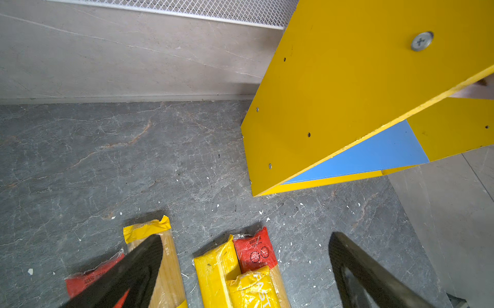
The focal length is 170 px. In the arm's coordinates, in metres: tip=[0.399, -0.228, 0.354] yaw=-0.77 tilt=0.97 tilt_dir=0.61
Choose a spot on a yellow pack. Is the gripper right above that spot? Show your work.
Yellow pack: at (253, 293)
Spot straight below the gripper: (203, 242)
Offset right in the image: about 0.097 m
Offset up in the image: about -0.081 m
Image right, in the arm's axes = (cos(yaw), sin(yaw)) = (cos(-0.77), sin(-0.77)) = (0.718, -0.696)
Image up, in the arm's axes = (-sin(yaw), cos(yaw)) = (0.696, 0.718)
Move = offset right * image right + offset up * image up = 0.097 * (0.718, -0.696) + (-0.081) * (0.696, 0.718) = (0.013, -0.126) m
Target = tip + move = (0.399, -0.228) + (0.013, -0.126) = (0.412, -0.354) m
Length of the move = sqrt(0.013^2 + (-0.126)^2) = 0.127 m
Lined up (within 0.02 m)? 0.127 >= 0.02, so no
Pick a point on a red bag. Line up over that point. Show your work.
Red bag: at (256, 254)
Spot straight below the gripper: (203, 242)
Offset right in the image: about 0.113 m
Offset up in the image: about -0.023 m
Image right, in the arm's axes = (cos(yaw), sin(yaw)) = (cos(-0.77), sin(-0.77)) = (0.718, -0.696)
Image up, in the arm's axes = (-sin(yaw), cos(yaw)) = (0.696, 0.718)
Move = offset right * image right + offset up * image up = 0.113 * (0.718, -0.696) + (-0.023) * (0.696, 0.718) = (0.065, -0.095) m
Target = tip + move = (0.399, -0.228) + (0.065, -0.095) = (0.464, -0.323) m
Length of the move = sqrt(0.065^2 + (-0.095)^2) = 0.115 m
Lined up to begin with (within 0.02 m)? 0.115 >= 0.02, so no
